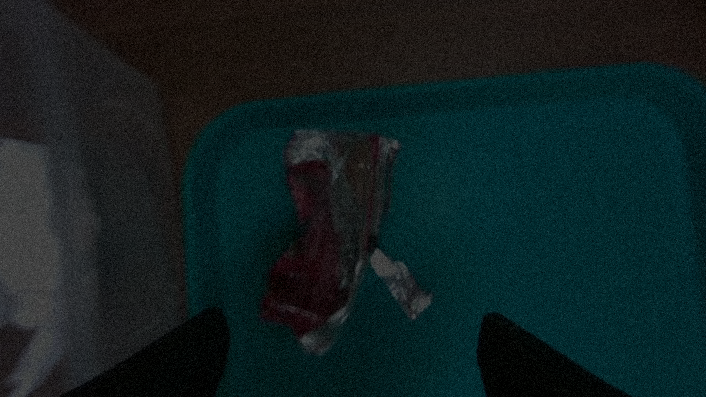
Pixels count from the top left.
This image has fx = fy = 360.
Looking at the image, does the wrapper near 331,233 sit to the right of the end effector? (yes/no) no
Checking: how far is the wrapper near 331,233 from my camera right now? approx. 184 mm
